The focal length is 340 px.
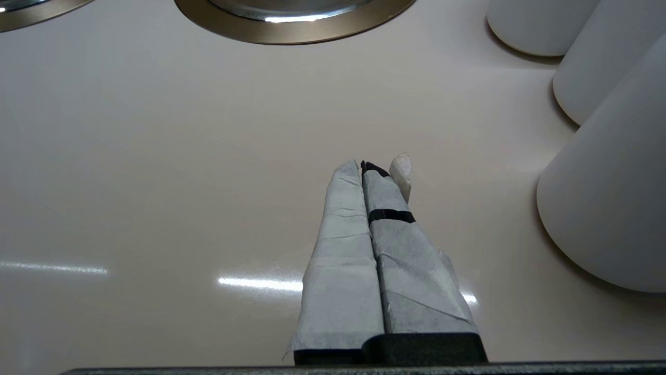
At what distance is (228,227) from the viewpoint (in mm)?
225

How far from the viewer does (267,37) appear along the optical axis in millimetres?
331

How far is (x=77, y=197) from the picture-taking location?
24.2 cm

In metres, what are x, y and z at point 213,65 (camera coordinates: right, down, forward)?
(-0.115, -0.116, 0.314)

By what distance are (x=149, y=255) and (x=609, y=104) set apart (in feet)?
0.904

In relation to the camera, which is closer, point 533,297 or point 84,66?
point 533,297

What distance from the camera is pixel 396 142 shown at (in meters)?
0.258

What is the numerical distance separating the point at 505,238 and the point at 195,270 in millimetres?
199

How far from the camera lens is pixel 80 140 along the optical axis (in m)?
0.271

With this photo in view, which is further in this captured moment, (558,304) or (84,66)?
(84,66)

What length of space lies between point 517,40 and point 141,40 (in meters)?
0.362

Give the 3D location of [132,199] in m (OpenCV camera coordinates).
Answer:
(-0.146, 0.008, 0.239)

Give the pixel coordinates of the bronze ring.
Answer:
(292, 31)

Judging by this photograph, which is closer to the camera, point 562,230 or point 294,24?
point 562,230

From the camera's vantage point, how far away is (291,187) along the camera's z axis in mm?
240

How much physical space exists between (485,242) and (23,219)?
317 mm

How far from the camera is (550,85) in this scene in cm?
28.6

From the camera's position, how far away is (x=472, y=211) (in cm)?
22.6
